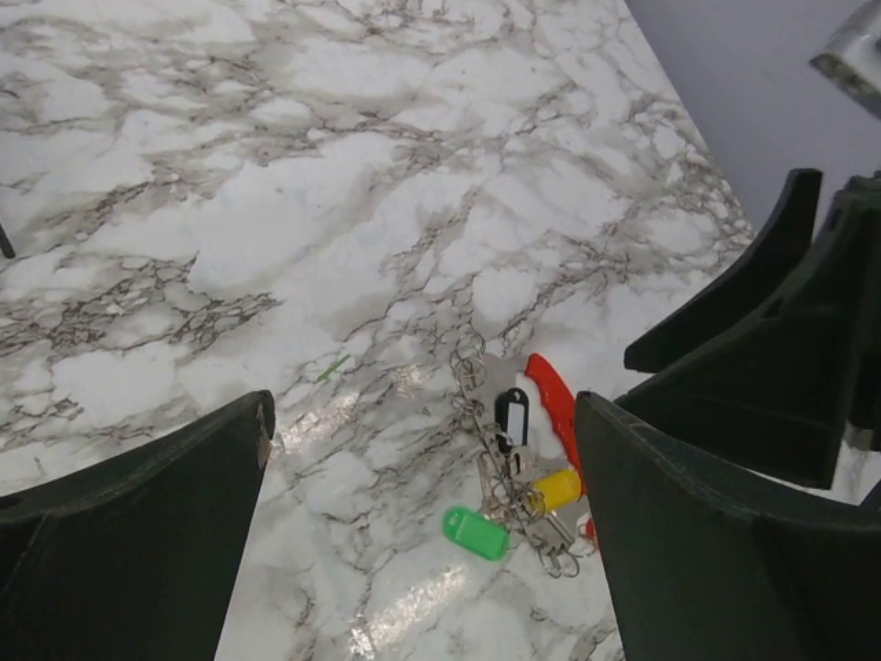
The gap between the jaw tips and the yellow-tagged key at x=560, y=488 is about 10.3 inches.
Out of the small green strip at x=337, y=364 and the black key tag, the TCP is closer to the small green strip.
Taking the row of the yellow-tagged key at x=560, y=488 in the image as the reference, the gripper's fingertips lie above it.
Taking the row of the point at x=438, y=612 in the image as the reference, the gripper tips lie above it.
